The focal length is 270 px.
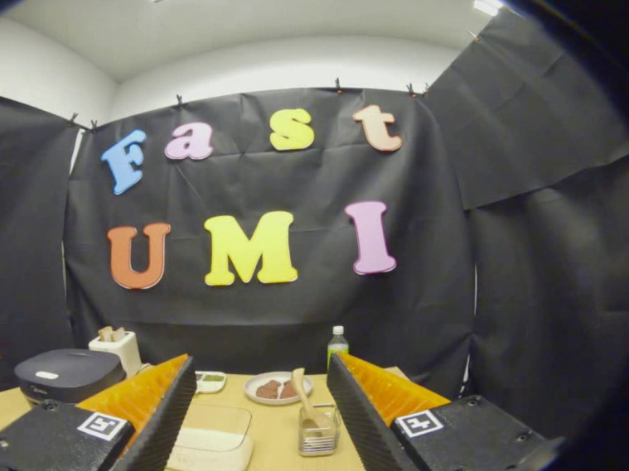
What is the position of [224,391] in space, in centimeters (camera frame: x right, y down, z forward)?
(-24.4, 53.5, 63.8)

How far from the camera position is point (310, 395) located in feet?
2.099

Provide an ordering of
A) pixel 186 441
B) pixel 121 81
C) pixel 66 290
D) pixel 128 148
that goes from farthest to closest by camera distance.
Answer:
pixel 121 81 > pixel 128 148 > pixel 66 290 > pixel 186 441

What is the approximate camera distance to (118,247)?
92.6 cm

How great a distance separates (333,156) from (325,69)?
0.952 m

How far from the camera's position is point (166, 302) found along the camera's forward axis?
0.909 metres

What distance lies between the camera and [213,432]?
38.5 cm

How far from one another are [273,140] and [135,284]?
3.118ft

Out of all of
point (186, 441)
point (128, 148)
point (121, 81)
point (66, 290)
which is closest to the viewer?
point (186, 441)

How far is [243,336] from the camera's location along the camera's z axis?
0.908 metres

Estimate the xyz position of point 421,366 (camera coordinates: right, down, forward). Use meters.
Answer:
(0.495, 0.605, 0.948)

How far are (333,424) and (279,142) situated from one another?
3.831ft

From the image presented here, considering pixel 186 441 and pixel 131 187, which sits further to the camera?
pixel 131 187

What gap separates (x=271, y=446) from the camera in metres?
0.381

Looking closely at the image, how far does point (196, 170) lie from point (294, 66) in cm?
118.9

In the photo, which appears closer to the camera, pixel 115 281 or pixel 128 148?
pixel 115 281

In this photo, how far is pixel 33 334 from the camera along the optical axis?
1.783ft

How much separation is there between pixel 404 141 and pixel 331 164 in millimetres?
400

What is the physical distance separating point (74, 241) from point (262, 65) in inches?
68.86

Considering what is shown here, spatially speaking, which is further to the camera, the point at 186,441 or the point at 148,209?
the point at 148,209

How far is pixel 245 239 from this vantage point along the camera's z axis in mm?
1022

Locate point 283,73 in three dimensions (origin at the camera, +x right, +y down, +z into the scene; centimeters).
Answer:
(-12.7, -125.9, 149.3)

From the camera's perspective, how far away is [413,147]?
1128 mm
